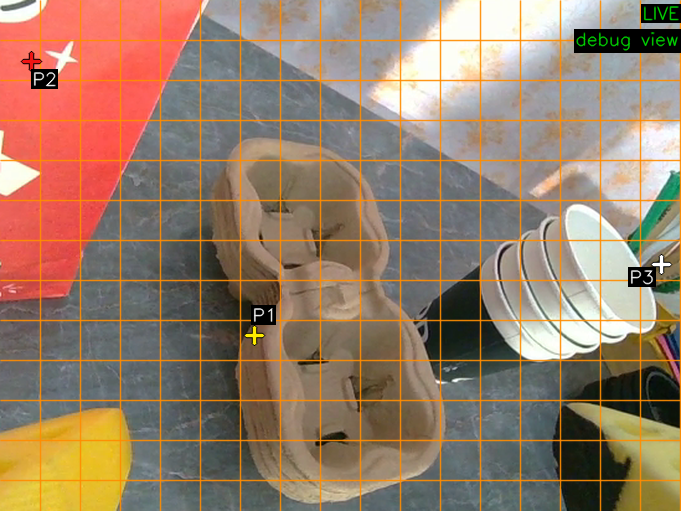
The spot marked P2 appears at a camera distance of 129 mm.
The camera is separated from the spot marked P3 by 504 mm.
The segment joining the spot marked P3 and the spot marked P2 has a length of 562 mm.
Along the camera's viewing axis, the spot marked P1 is 255 mm out.
